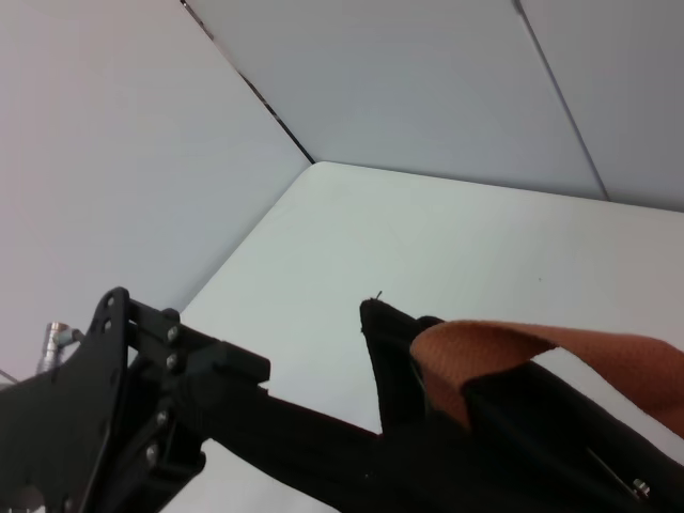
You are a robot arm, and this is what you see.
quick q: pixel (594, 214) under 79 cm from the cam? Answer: Yep.
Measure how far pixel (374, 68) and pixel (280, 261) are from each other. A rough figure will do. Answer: Around 24 cm.
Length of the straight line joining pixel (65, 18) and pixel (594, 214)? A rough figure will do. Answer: Around 50 cm.
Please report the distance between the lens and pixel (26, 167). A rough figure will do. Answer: Around 62 cm.
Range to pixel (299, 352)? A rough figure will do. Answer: Around 57 cm.
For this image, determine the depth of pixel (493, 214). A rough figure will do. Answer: Around 55 cm.
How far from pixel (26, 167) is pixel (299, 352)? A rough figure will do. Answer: Around 32 cm.
